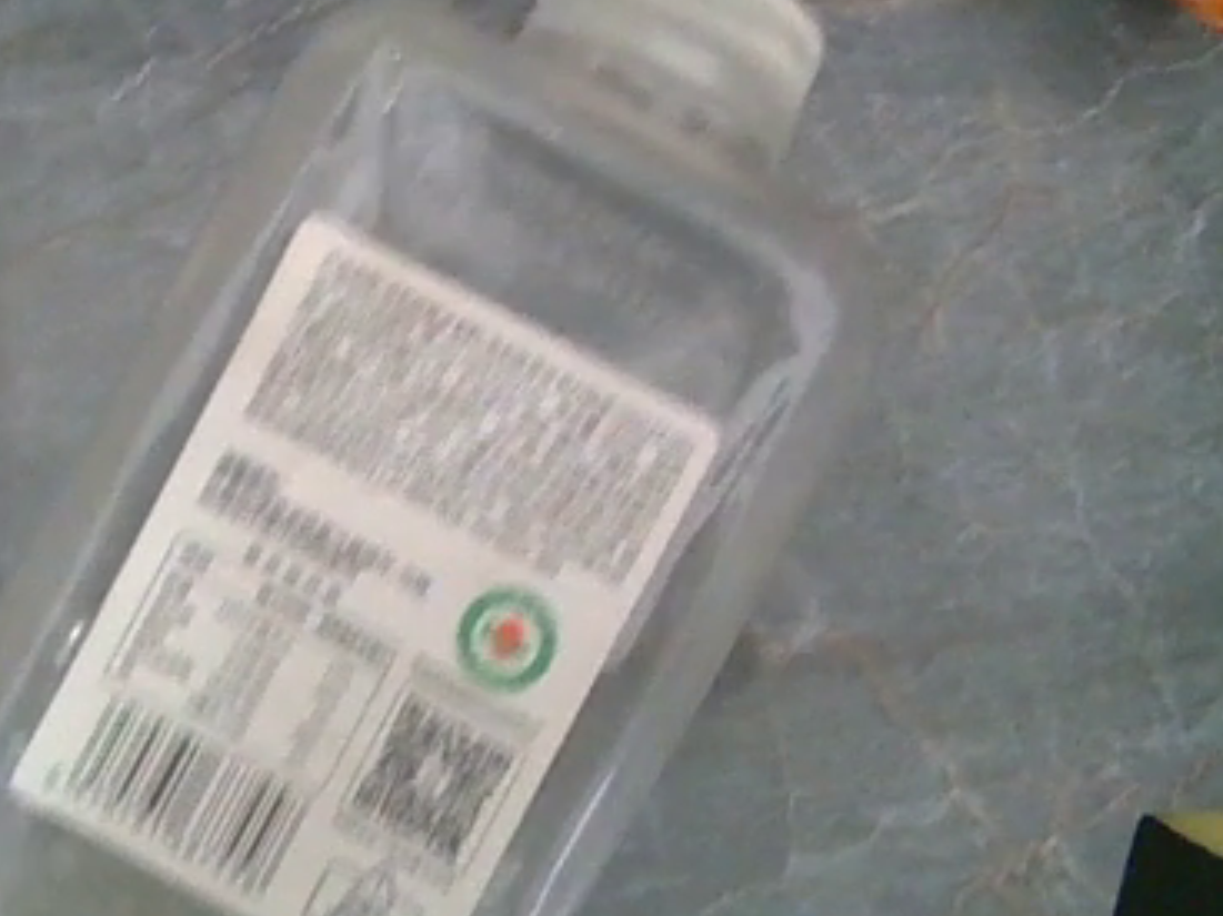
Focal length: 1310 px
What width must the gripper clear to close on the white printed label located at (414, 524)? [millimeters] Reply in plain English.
In reality, the white printed label located at (414, 524) is 59 mm wide.
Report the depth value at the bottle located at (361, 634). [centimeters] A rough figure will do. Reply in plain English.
The bottle located at (361, 634) appears at a camera distance of 17 cm.
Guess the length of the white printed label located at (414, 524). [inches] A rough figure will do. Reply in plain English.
The span of the white printed label located at (414, 524) along its longest direction is 3 in.
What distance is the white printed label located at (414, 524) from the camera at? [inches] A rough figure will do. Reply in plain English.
From where the picture was taken, the white printed label located at (414, 524) is about 7 in away.
